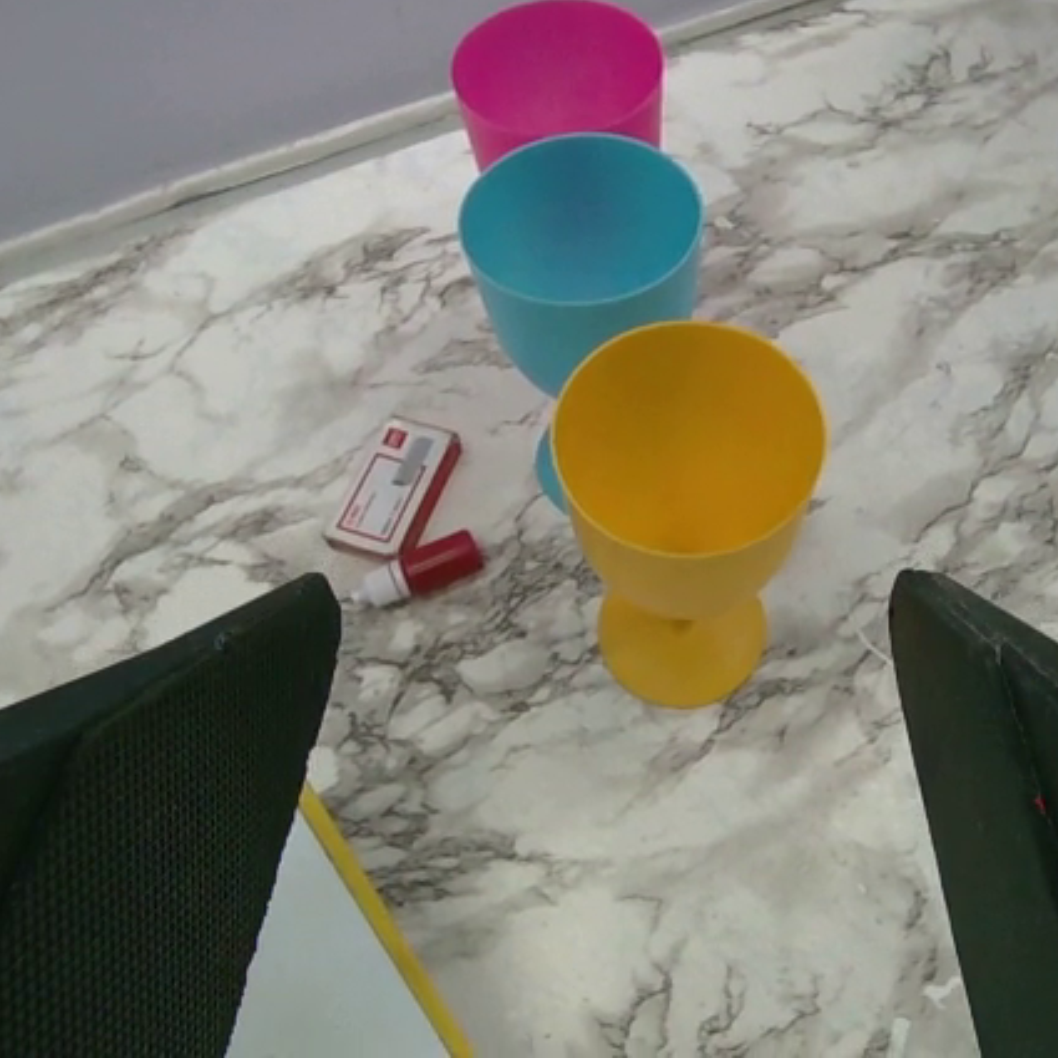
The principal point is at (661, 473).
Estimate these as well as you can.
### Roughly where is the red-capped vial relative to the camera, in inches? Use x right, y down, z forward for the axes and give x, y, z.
(-3.7, 1.5, 17.2)

